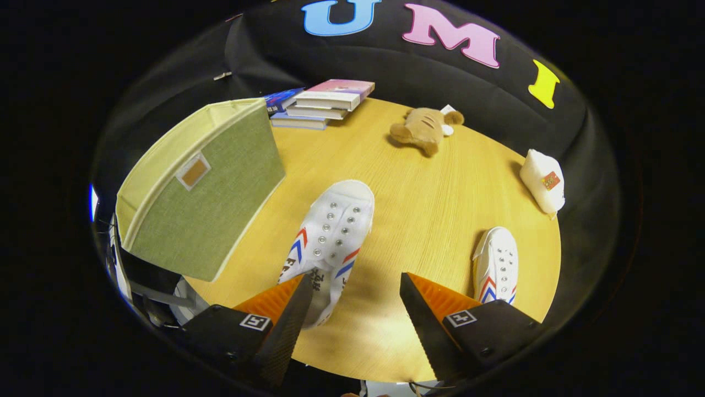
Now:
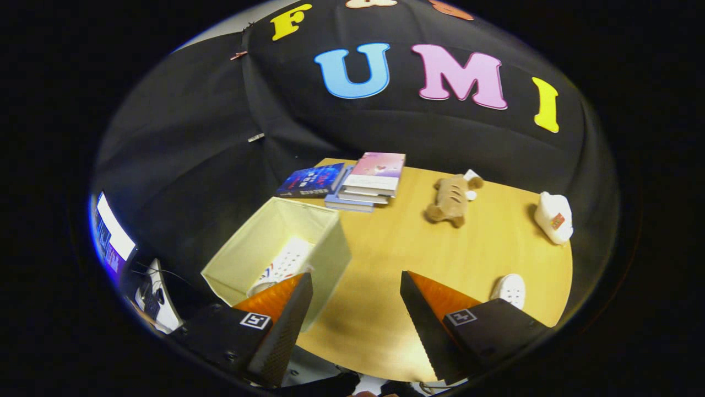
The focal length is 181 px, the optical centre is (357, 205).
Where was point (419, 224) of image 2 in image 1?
[379, 146]
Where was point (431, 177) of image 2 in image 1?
[402, 109]
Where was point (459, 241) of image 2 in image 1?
[430, 173]
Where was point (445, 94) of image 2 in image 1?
[431, 40]
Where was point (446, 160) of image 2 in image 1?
[421, 100]
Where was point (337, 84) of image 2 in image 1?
[316, 24]
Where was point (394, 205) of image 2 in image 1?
[351, 126]
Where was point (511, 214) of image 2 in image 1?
[493, 161]
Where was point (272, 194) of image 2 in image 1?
hidden
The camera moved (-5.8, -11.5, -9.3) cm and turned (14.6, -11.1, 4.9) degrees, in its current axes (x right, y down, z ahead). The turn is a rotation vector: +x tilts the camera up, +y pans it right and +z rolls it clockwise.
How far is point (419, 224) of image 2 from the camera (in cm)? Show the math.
Same point in image 1: (379, 146)
Lens distortion: too large to triangulate
Estimated depth ≈ 48.2 cm
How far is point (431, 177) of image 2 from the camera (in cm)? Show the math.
Same point in image 1: (402, 109)
Lens distortion: too large to triangulate
Estimated depth ≈ 66.0 cm
